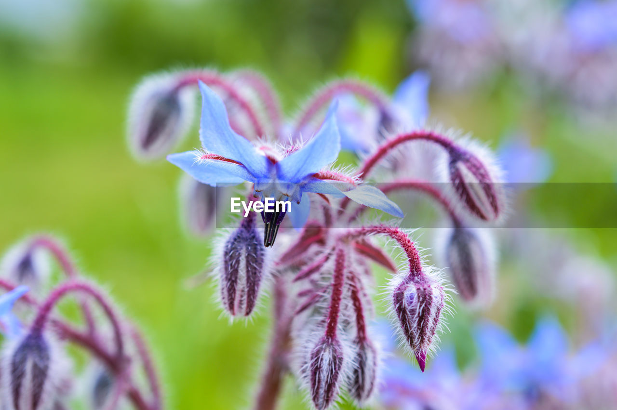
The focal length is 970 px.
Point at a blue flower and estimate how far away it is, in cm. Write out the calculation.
Pixel: (273, 167)
Opposite edges: (169, 156), (402, 213)
Apparent size = sqrt((402 - 169)^2 + (213 - 156)^2) = 240 px
True size ≈ 2.6 cm
Depth = focal length * true size / apparent size = 970 * 2.6 / 240 = 10.5 cm
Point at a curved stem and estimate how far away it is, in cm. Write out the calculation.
Pixel: (402, 140)
Opposite edges: (364, 160), (448, 138)
Apparent size = sqrt((448 - 364)^2 + (160 - 138)^2) = 87 px
True size ≈ 1.1 cm
Depth = focal length * true size / apparent size = 970 * 1.1 / 87 = 12.3 cm
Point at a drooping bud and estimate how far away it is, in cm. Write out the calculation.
Pixel: (243, 268)
Opposite edges: (237, 315), (249, 214)
Apparent size = sqrt((249 - 237)^2 + (315 - 214)^2) = 102 px
True size ≈ 1.2 cm
Depth = focal length * true size / apparent size = 970 * 1.2 / 102 = 11.4 cm
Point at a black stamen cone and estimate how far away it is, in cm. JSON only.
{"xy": [271, 226], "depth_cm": 11.1}
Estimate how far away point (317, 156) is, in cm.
10.2
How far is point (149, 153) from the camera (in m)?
0.145
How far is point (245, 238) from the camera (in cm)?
11.3
